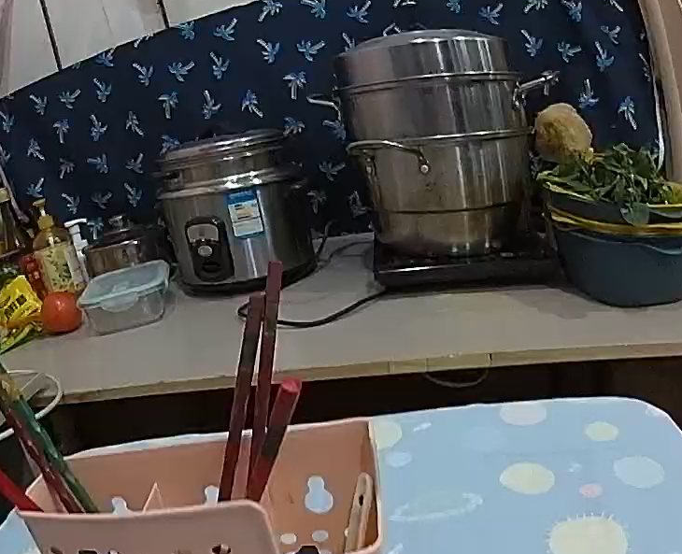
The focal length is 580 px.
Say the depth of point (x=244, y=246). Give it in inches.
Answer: 36.1
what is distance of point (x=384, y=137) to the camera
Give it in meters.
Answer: 0.804
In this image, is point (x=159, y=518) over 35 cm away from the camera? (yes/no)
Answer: no
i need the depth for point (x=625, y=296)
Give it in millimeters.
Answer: 705
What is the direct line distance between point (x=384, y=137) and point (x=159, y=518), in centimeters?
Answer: 66.5
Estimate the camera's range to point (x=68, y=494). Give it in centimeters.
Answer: 28.4
